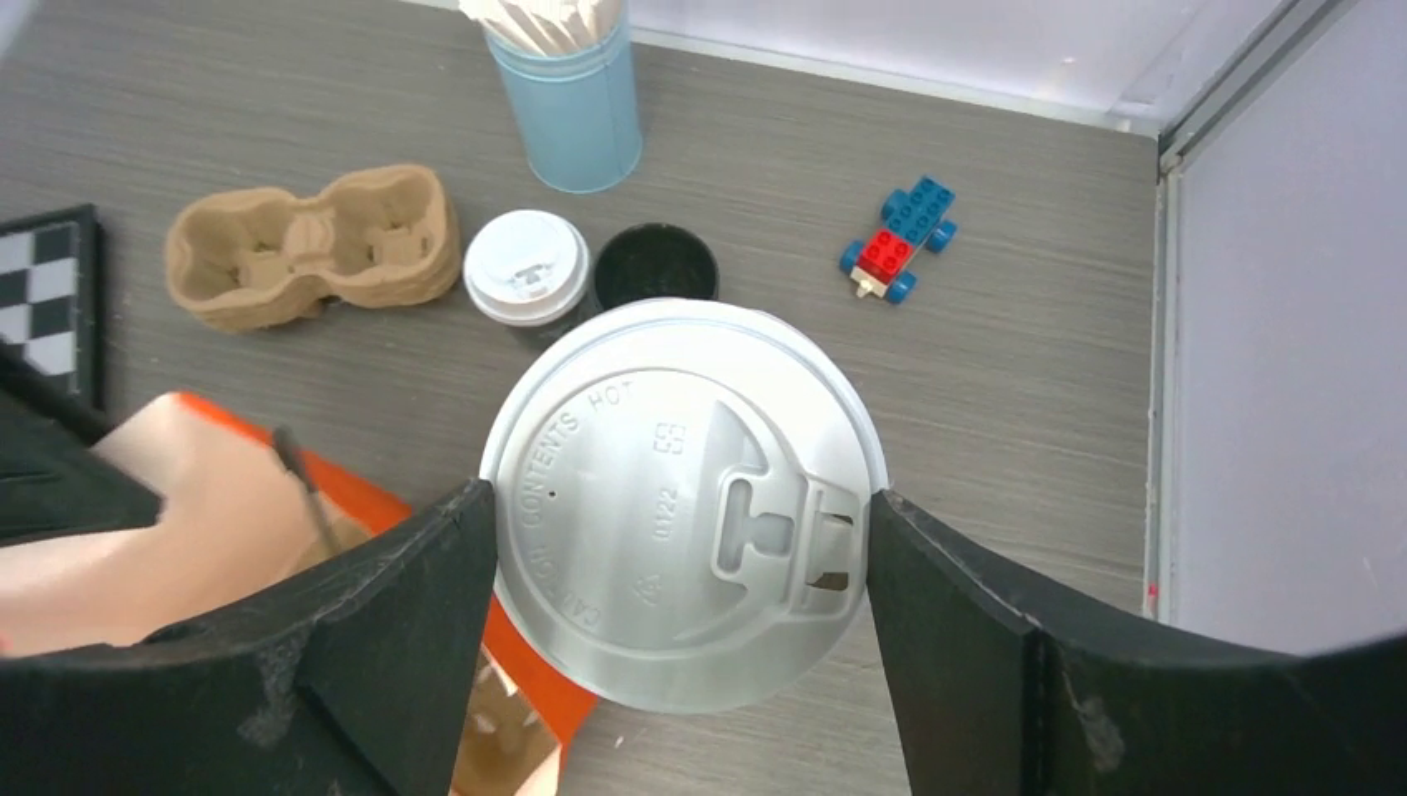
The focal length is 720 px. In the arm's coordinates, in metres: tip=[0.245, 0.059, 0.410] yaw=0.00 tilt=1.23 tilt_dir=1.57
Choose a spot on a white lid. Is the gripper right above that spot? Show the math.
White lid: at (681, 465)
Where the gripper would land: (680, 493)
Offset right in the image ≈ 0.000 m
Offset up in the image ≈ 0.004 m
Image right, in the arm's axes = (cos(yaw), sin(yaw)) = (cos(0.00), sin(0.00)) = (1.000, 0.000)
Image up, in the arm's axes = (-sin(yaw), cos(yaw)) = (0.000, 1.000)
Move = offset right × image right + offset up × image up = 0.000 × (1.000, 0.000) + 0.004 × (0.000, 1.000) = (0.000, 0.004) m
Goal = tip + move = (0.245, 0.059) + (0.000, 0.004) = (0.245, 0.063) m
Distance to move = √(0.000² + 0.004²) = 0.004 m
Lined up (within 0.02 m)? 0.004 < 0.02, so yes
